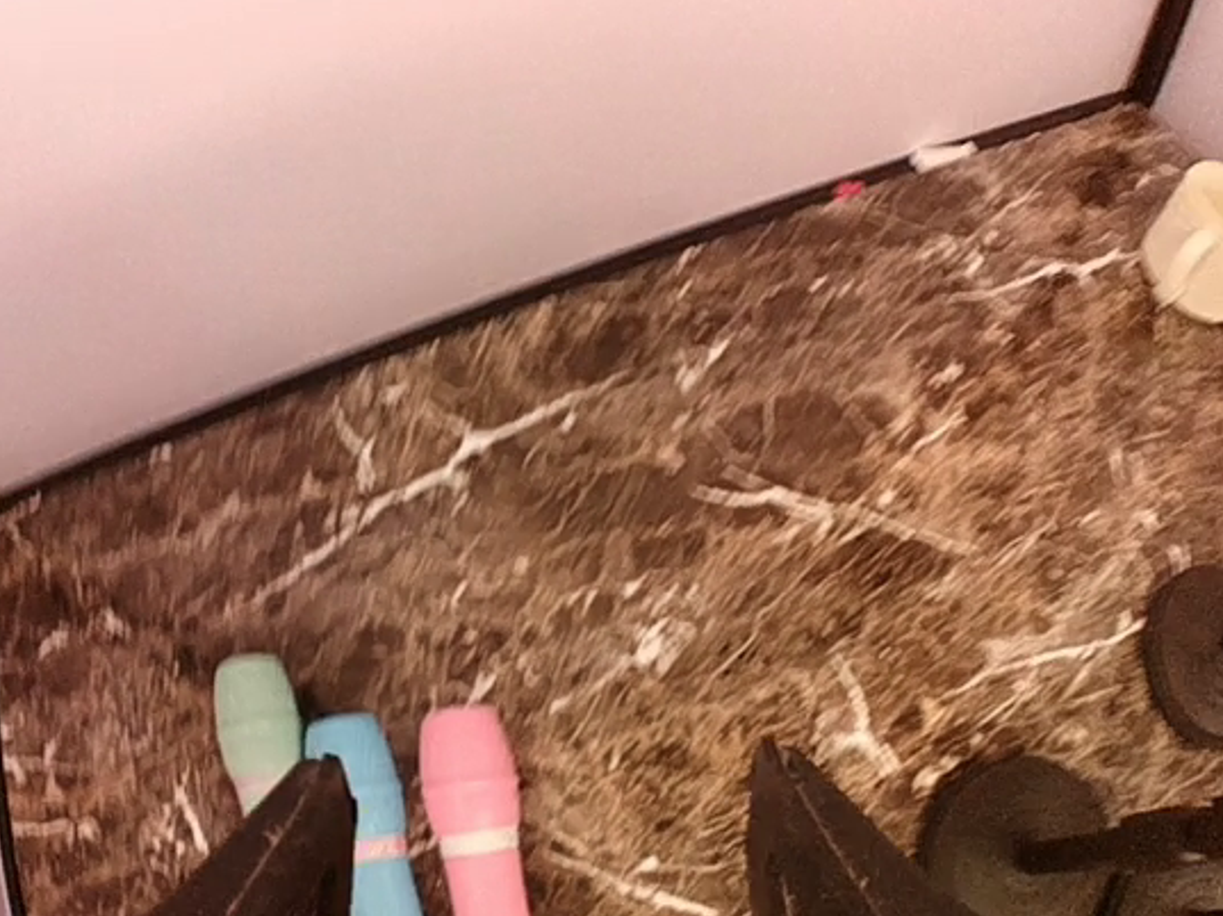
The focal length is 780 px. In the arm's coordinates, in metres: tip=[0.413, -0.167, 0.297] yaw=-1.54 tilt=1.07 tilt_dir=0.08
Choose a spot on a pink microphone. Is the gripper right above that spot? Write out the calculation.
Pink microphone: at (468, 764)
Going straight down, the gripper lands at: (601, 859)
Offset right in the picture ≈ -0.058 m
Offset up in the picture ≈ 0.043 m
Picture right, in the arm's axes = (cos(yaw), sin(yaw)) = (cos(-1.54), sin(-1.54)) = (0.031, -1.000)
Picture up, in the arm's axes = (-sin(yaw), cos(yaw)) = (1.000, 0.031)
Move = offset right × picture right + offset up × picture up = -0.058 × (0.031, -1.000) + 0.043 × (1.000, 0.031) = (0.041, 0.059) m
New position = tip + move = (0.413, -0.167) + (0.041, 0.059) = (0.454, -0.108) m
Distance to move = √(0.041² + 0.059²) = 0.072 m
Lined up (within 0.02 m)? 0.072 ≥ 0.02, so no
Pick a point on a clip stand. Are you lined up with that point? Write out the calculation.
Clip stand: at (1185, 650)
Going straight down, the gripper lands at: (601, 859)
Offset right in the picture ≈ 0.336 m
Offset up in the picture ≈ 0.052 m
Picture right, in the arm's axes = (cos(yaw), sin(yaw)) = (cos(-1.54), sin(-1.54)) = (0.031, -1.000)
Picture up, in the arm's axes = (-sin(yaw), cos(yaw)) = (1.000, 0.031)
Move = offset right × picture right + offset up × picture up = 0.336 × (0.031, -1.000) + 0.052 × (1.000, 0.031) = (0.062, -0.334) m
New position = tip + move = (0.413, -0.167) + (0.062, -0.334) = (0.475, -0.501) m
Distance to move = √(0.062² + (-0.334)²) = 0.340 m
Lined up (within 0.02 m)? 0.340 ≥ 0.02, so no
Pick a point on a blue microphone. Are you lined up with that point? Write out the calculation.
Blue microphone: at (365, 746)
Going straight down, the gripper lands at: (601, 859)
Offset right in the picture ≈ -0.108 m
Offset up in the picture ≈ 0.051 m
Picture right, in the arm's axes = (cos(yaw), sin(yaw)) = (cos(-1.54), sin(-1.54)) = (0.031, -1.000)
Picture up, in the arm's axes = (-sin(yaw), cos(yaw)) = (1.000, 0.031)
Move = offset right × picture right + offset up × picture up = -0.108 × (0.031, -1.000) + 0.051 × (1.000, 0.031) = (0.048, 0.110) m
New position = tip + move = (0.413, -0.167) + (0.048, 0.110) = (0.461, -0.057) m
Distance to move = √(0.048² + 0.110²) = 0.120 m
Lined up (within 0.02 m)? 0.120 ≥ 0.02, so no
